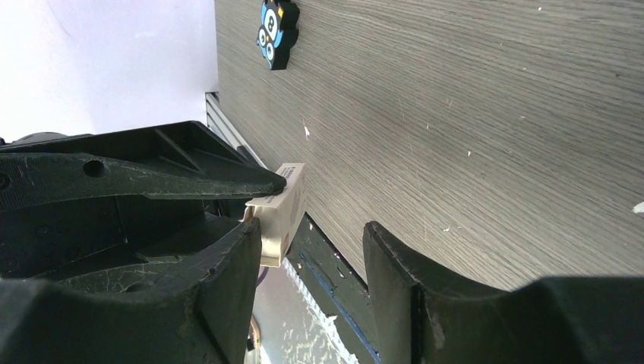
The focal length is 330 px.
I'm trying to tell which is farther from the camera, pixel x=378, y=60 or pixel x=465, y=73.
Pixel x=378, y=60 is the farther one.
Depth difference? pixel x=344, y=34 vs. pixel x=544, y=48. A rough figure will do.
Estimated 12 cm.
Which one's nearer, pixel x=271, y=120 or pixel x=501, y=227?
I'd say pixel x=501, y=227.
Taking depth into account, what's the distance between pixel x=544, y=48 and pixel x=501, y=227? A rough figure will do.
Approximately 10 cm.
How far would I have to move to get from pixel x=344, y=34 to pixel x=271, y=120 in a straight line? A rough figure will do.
About 19 cm.
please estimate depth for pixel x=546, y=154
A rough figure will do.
Looks like 16 cm.
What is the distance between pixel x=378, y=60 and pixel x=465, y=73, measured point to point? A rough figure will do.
Somewhere around 8 cm.
